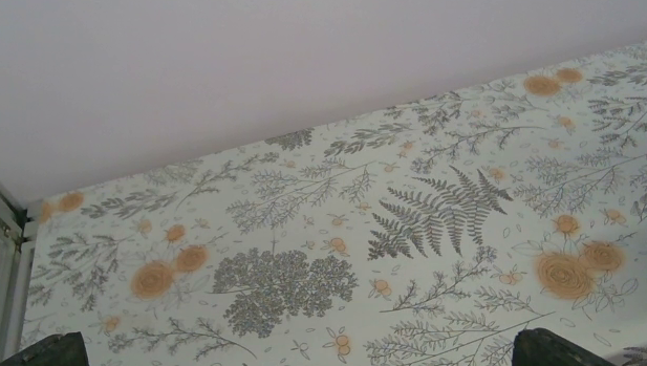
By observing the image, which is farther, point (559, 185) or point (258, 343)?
point (559, 185)

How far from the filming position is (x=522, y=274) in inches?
15.74

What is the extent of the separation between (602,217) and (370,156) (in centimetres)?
22.5

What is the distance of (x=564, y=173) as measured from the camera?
473mm

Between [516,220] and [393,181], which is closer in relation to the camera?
[516,220]

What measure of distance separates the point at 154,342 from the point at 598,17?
0.617 metres

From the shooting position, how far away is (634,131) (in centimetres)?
50.5

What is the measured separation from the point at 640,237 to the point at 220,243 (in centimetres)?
37.9

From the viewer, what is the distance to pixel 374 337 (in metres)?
0.368

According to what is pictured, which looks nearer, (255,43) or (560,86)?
(255,43)

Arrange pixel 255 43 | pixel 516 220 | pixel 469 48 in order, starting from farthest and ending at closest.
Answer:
pixel 469 48
pixel 255 43
pixel 516 220

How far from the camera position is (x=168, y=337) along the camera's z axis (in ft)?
1.234

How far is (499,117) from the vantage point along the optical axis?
0.533 m

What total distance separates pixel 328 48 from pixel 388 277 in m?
0.252

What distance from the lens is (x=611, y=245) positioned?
16.26 inches

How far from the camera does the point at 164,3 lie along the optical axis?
16.25 inches

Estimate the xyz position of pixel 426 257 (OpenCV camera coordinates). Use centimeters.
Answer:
(9.2, 6.7, 41.5)

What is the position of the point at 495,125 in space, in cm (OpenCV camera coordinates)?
(19.2, -6.4, 52.7)

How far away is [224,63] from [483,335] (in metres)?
0.352

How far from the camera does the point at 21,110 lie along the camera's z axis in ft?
1.427

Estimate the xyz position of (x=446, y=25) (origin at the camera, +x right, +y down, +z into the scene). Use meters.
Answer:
(0.136, -0.175, 0.521)

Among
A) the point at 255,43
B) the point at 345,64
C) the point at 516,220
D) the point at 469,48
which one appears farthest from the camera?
the point at 469,48

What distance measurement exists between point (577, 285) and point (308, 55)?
1.099ft
